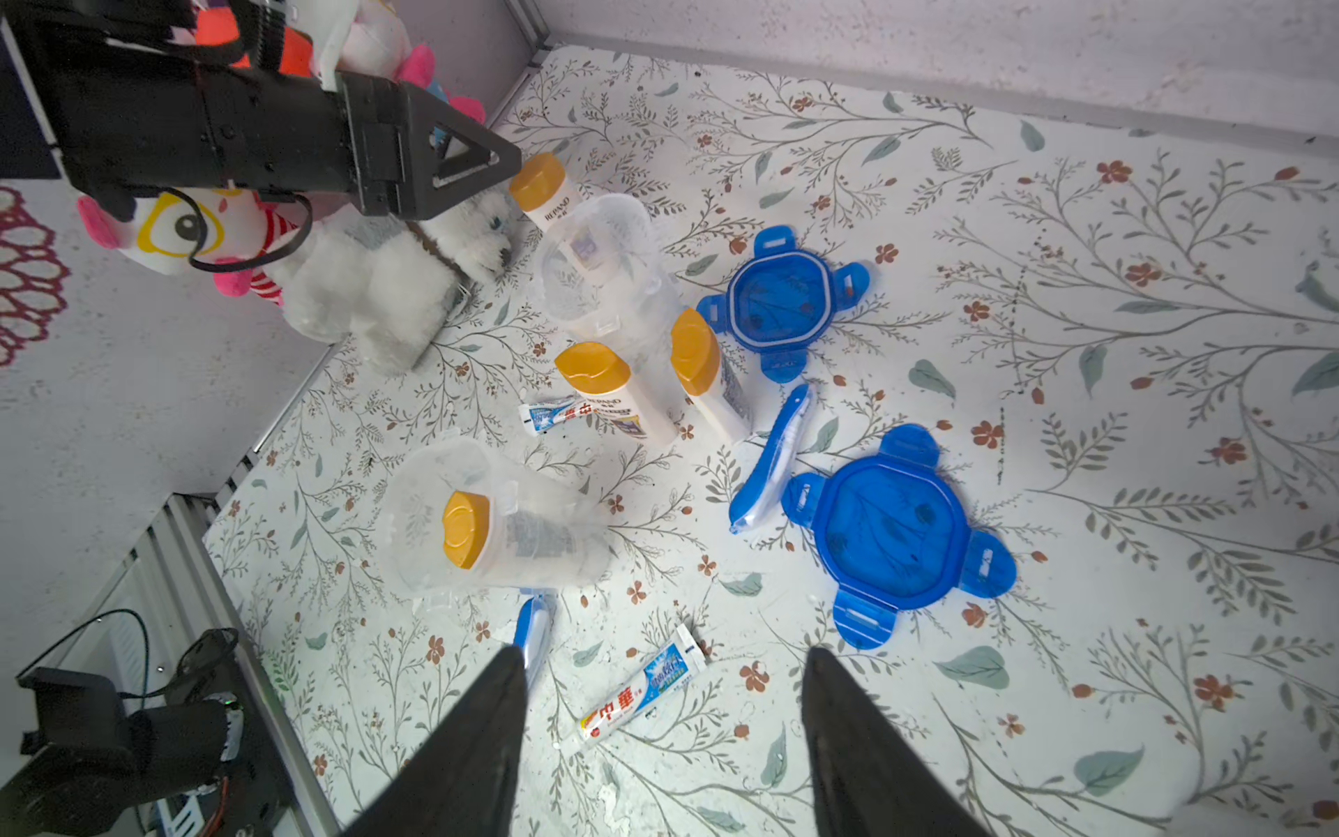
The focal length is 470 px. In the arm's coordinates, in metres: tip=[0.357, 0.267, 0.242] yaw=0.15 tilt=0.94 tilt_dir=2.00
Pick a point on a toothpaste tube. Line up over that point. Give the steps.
Toothpaste tube: at (681, 660)
Spot straight below the gripper: (797, 652)
Gap right in the image ~ -0.074 m
Gap up in the image ~ -0.006 m
Image right, in the arm's axes = (cos(yaw), sin(yaw)) = (cos(0.15), sin(0.15)) = (0.989, 0.149)
Image up, in the arm's axes = (-sin(yaw), cos(yaw)) = (-0.149, 0.989)
Move = gap right * image right + gap up * image up = -0.074 * (0.989, 0.149) + (-0.006) * (-0.149, 0.989) = (-0.072, -0.017) m
Target = tip + move = (0.357, 0.267) + (-0.072, -0.017) = (0.285, 0.250) m
Length of the move = sqrt((-0.072)**2 + (-0.017)**2) = 0.074 m
Lined up before the move (within 0.02 m)? 0.074 >= 0.02, so no
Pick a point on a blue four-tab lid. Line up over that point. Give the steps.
Blue four-tab lid: at (899, 545)
Spot straight below the gripper: (797, 652)
Gap right in the image ~ 0.068 m
Gap up in the image ~ 0.055 m
Image right, in the arm's axes = (cos(yaw), sin(yaw)) = (cos(0.15), sin(0.15)) = (0.989, 0.149)
Image up, in the arm's axes = (-sin(yaw), cos(yaw)) = (-0.149, 0.989)
Move = gap right * image right + gap up * image up = 0.068 * (0.989, 0.149) + 0.055 * (-0.149, 0.989) = (0.059, 0.065) m
Target = tip + move = (0.357, 0.267) + (0.059, 0.065) = (0.416, 0.332) m
Length of the move = sqrt(0.059**2 + 0.065**2) = 0.088 m
Lined up before the move (within 0.02 m)? 0.088 >= 0.02, so no
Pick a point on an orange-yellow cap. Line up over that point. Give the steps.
Orange-yellow cap: at (467, 507)
Spot straight below the gripper: (797, 652)
Gap right in the image ~ -0.144 m
Gap up in the image ~ 0.063 m
Image right, in the arm's axes = (cos(yaw), sin(yaw)) = (cos(0.15), sin(0.15)) = (0.989, 0.149)
Image up, in the arm's axes = (-sin(yaw), cos(yaw)) = (-0.149, 0.989)
Move = gap right * image right + gap up * image up = -0.144 * (0.989, 0.149) + 0.063 * (-0.149, 0.989) = (-0.152, 0.041) m
Target = tip + move = (0.357, 0.267) + (-0.152, 0.041) = (0.205, 0.308) m
Length of the move = sqrt((-0.152)**2 + 0.041**2) = 0.157 m
Lined up before the move (within 0.02 m)? 0.157 >= 0.02, so no
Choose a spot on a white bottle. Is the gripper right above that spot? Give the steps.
White bottle: at (704, 370)
Spot straight below the gripper: (797, 652)
Gap right in the image ~ -0.020 m
Gap up in the image ~ 0.125 m
Image right, in the arm's axes = (cos(yaw), sin(yaw)) = (cos(0.15), sin(0.15)) = (0.989, 0.149)
Image up, in the arm's axes = (-sin(yaw), cos(yaw)) = (-0.149, 0.989)
Move = gap right * image right + gap up * image up = -0.020 * (0.989, 0.149) + 0.125 * (-0.149, 0.989) = (-0.038, 0.121) m
Target = tip + move = (0.357, 0.267) + (-0.038, 0.121) = (0.319, 0.388) m
Length of the move = sqrt((-0.038)**2 + 0.121**2) = 0.127 m
Lined up (within 0.02 m)? 0.127 >= 0.02, so no
